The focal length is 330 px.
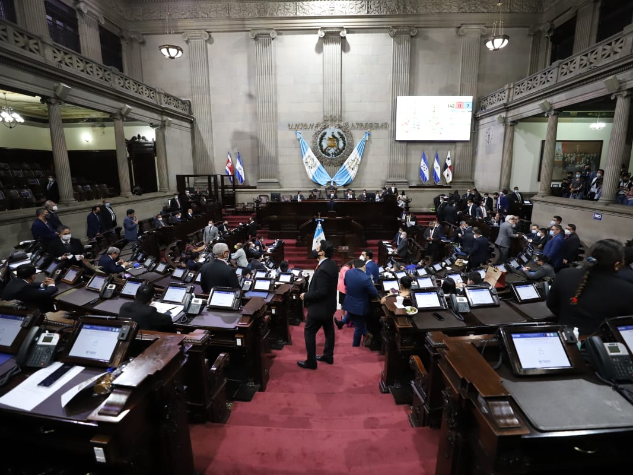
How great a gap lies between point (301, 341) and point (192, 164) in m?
14.5

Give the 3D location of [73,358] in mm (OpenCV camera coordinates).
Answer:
(-1724, 858, 2360)

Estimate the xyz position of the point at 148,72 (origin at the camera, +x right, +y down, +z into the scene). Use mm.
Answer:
(-8773, -8611, 17309)

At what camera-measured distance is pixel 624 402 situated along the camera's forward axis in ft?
6.20

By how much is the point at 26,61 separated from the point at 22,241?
15.0 feet

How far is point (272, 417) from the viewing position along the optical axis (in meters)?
3.29

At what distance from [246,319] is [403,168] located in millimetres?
15115

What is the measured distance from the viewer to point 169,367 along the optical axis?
2.30m

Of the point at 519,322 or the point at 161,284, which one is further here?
the point at 161,284

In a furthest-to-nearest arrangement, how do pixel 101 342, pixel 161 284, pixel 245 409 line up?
pixel 161 284, pixel 245 409, pixel 101 342

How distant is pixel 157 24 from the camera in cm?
1664

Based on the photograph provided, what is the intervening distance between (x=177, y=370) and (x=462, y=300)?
3.12m

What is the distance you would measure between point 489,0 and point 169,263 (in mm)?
18450

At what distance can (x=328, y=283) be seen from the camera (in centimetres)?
435

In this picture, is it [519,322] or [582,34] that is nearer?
[519,322]

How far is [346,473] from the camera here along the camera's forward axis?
2476 millimetres

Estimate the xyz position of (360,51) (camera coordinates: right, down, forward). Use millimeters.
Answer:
(2228, -9294, 16391)

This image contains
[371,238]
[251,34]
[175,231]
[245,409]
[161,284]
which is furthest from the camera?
[251,34]

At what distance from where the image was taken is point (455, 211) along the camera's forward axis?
39.0 ft

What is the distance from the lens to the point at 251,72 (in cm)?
1691

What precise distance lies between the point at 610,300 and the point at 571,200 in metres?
9.65

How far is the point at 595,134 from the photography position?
14856 mm

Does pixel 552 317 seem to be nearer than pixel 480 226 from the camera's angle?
Yes
